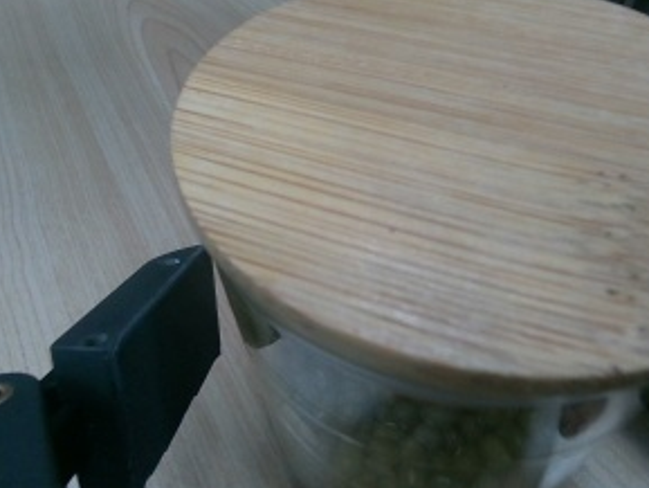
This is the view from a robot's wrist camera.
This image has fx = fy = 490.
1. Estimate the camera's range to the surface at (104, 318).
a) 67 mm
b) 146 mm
a) 67 mm
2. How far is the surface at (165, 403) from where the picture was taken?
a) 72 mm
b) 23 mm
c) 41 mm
a) 72 mm
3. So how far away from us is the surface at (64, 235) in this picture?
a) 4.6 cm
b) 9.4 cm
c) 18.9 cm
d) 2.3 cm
c) 18.9 cm
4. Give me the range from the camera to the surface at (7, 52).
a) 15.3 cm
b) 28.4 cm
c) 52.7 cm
b) 28.4 cm
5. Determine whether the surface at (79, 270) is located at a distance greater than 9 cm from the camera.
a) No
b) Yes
b) Yes
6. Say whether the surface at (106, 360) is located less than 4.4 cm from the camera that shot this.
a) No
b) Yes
a) No
